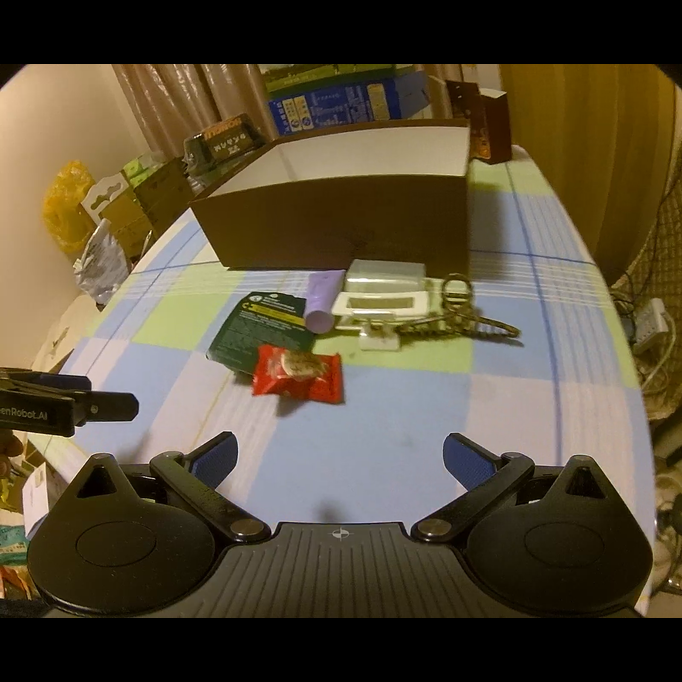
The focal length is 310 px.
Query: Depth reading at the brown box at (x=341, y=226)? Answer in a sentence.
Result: The distance between the lens and the brown box at (x=341, y=226) is 0.308m.
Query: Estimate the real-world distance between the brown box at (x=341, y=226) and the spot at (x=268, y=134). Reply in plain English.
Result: Straight-line distance, the brown box at (x=341, y=226) to the spot at (x=268, y=134): 1.485m.
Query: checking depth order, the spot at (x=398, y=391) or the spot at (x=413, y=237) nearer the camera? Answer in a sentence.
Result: Measured from the camera, the closer of the spot at (x=398, y=391) and the spot at (x=413, y=237) is the spot at (x=398, y=391).
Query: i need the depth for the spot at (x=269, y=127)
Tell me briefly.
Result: Measured from the camera, the spot at (x=269, y=127) is 1.301m away.
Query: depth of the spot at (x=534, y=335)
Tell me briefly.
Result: From the lens, the spot at (x=534, y=335) is about 0.245m away.
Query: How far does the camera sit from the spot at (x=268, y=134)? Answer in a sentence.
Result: The z-distance from the camera to the spot at (x=268, y=134) is 1.322m.
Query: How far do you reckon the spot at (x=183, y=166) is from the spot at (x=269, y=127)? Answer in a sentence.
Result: A straight line from the spot at (x=183, y=166) to the spot at (x=269, y=127) would be 0.486m long.
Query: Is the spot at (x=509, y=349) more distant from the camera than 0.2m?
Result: Yes
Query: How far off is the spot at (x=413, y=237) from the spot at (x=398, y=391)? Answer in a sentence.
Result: Between the spot at (x=398, y=391) and the spot at (x=413, y=237), the distance is 0.151m.
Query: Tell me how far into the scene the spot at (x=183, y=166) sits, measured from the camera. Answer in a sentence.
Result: The z-distance from the camera to the spot at (x=183, y=166) is 1.264m.
